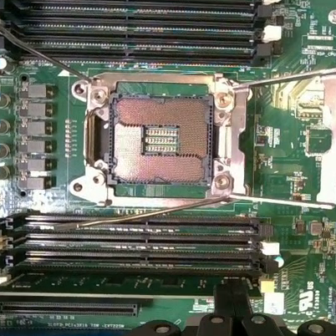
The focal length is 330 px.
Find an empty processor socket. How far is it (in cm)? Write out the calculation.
Location: (157, 137)
Edges: (110, 138), (211, 140)
Apparent size = √((211 − 110)² + (140 − 138)²) = 101 px
Actual size ≈ 5.8 cm
Distance = focal length × actual size / apparent size = 330 × 5.8 / 101 = 19.0 cm
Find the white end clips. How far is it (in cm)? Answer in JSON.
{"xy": [272, 250], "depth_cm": 17.4}
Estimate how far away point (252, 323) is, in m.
0.105
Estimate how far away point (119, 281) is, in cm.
17.7
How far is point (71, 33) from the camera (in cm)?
18.5
